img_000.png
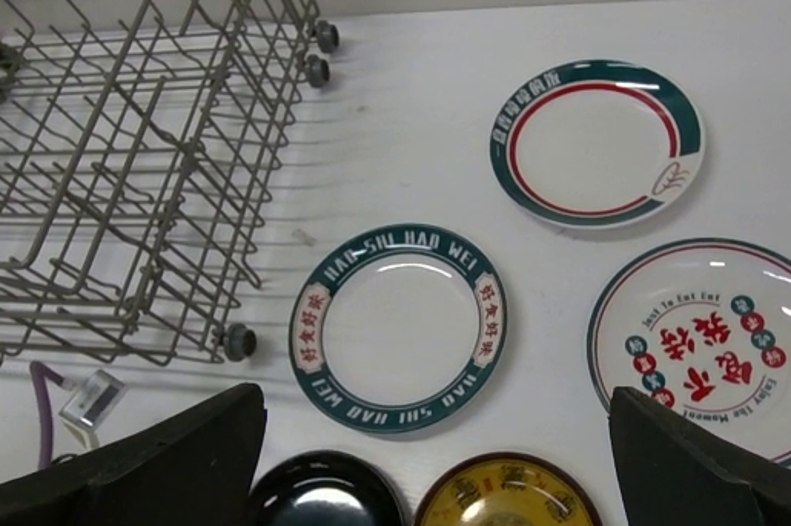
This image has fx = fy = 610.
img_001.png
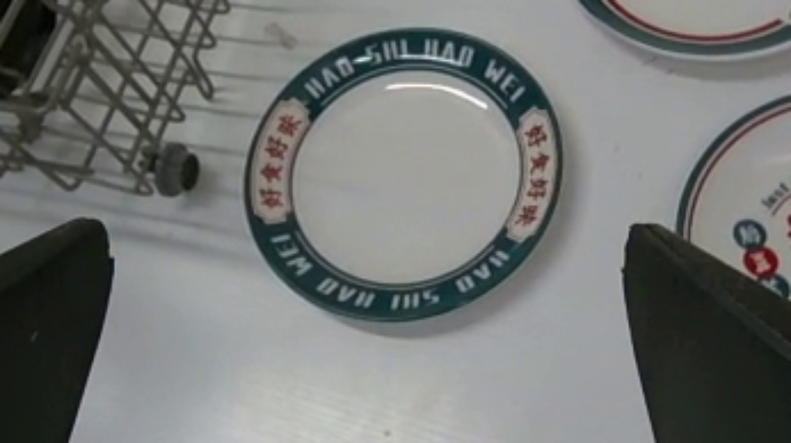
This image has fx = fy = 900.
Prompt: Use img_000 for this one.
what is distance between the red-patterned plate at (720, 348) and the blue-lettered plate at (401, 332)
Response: approx 0.270 m

